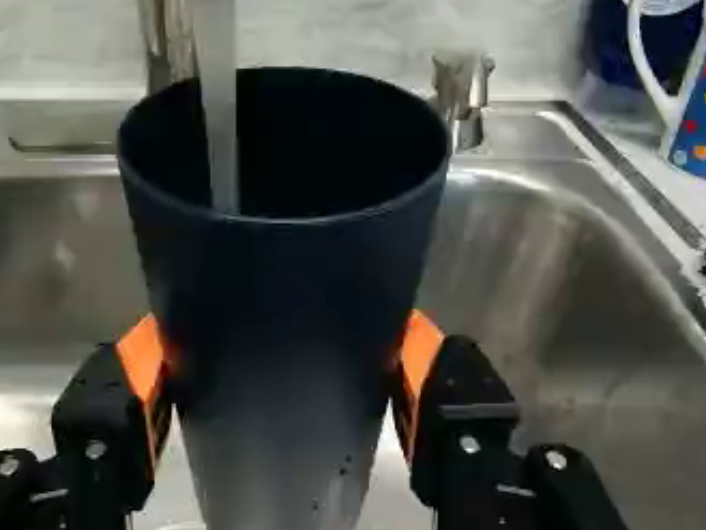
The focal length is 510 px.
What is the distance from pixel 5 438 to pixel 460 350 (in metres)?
0.377

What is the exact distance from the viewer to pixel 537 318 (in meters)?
0.348

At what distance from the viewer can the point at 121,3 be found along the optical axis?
0.346 metres

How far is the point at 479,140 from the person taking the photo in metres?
0.359

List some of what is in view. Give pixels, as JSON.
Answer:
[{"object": "dark cup", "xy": [290, 314]}]

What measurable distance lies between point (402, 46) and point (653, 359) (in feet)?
0.903

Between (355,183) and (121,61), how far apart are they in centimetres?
32.7

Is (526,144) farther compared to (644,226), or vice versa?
(526,144)

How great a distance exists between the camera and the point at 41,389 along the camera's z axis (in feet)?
1.207

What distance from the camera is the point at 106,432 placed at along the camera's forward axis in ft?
0.369

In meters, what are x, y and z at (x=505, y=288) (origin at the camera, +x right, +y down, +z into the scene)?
(0.099, 0.014, 0.357)

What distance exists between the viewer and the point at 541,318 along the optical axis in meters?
0.344

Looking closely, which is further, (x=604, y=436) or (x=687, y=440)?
(x=604, y=436)

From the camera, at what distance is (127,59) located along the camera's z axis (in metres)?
0.370

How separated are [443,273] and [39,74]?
1.152 ft

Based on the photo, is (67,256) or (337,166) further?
(67,256)

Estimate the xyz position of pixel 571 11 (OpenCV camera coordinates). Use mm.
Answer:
(167, -197, 404)

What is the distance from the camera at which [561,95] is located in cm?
42.5
